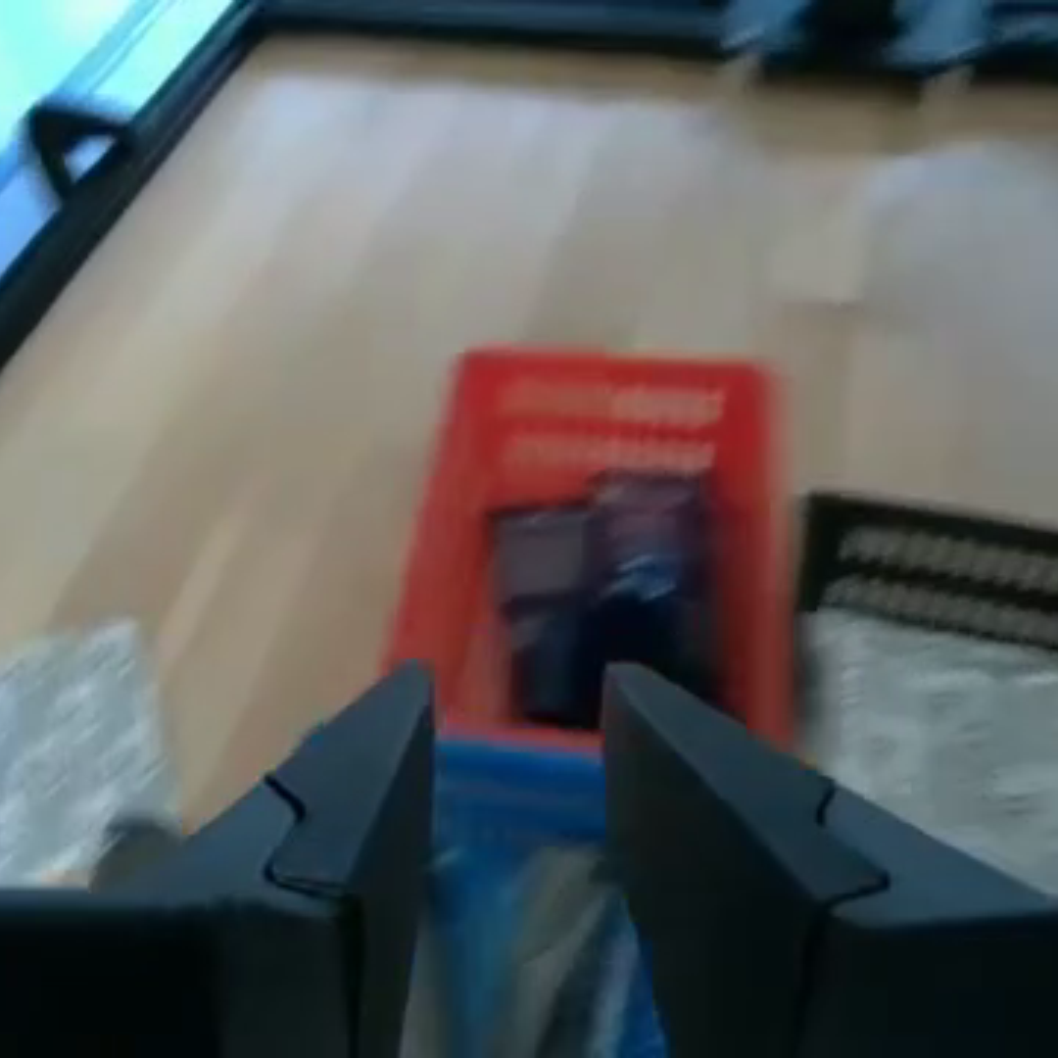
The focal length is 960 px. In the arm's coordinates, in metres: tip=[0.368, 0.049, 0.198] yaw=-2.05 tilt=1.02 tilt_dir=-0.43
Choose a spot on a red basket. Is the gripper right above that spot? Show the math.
Red basket: at (609, 398)
Where the gripper would land: (523, 1053)
Error right in the image ≈ 0.044 m
Error up in the image ≈ 0.208 m
Image right, in the arm's axes = (cos(yaw), sin(yaw)) = (cos(-2.05), sin(-2.05)) = (-0.461, -0.887)
Image up, in the arm's axes = (-sin(yaw), cos(yaw)) = (0.887, -0.461)
Move = error right * image right + error up * image up = 0.044 * (-0.461, -0.887) + 0.208 * (0.887, -0.461) = (0.164, -0.135) m
Goal = tip + move = (0.368, 0.049) + (0.164, -0.135) = (0.532, -0.086) m
Distance to move = sqrt(0.164^2 + (-0.135)^2) = 0.212 m
Lined up (within 0.02 m)? 0.212 >= 0.02, so no
